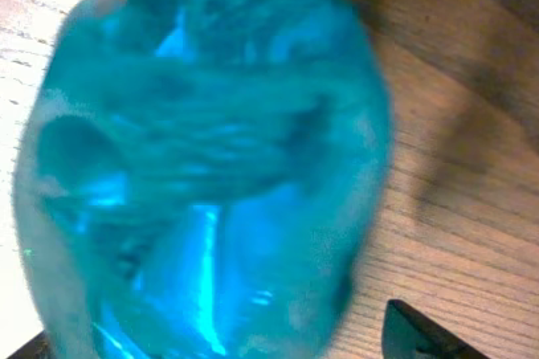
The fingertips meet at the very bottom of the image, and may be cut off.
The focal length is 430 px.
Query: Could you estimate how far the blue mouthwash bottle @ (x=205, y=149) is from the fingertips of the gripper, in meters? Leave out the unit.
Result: 0.047
